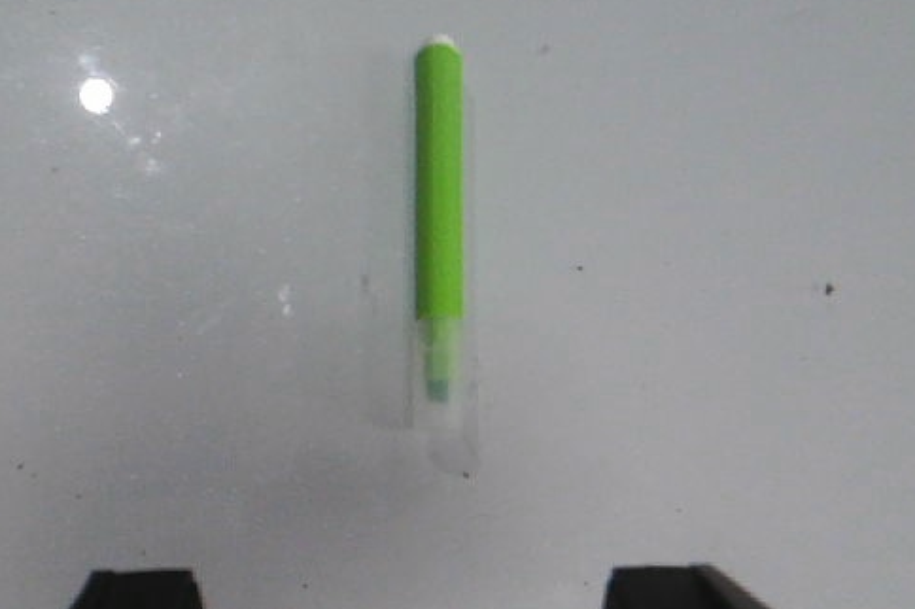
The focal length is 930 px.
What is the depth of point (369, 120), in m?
0.322
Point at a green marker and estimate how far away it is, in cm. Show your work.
Pixel: (439, 61)
Edges: (438, 36), (438, 401)
Size in the image = 401 - 36 = 365 px
Real size ~ 12.7 cm
Distance from the camera = focal length * real size / size in the image = 930 * 12.7 / 365 = 32.4 cm
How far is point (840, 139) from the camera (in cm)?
32.0
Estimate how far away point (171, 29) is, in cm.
33.0
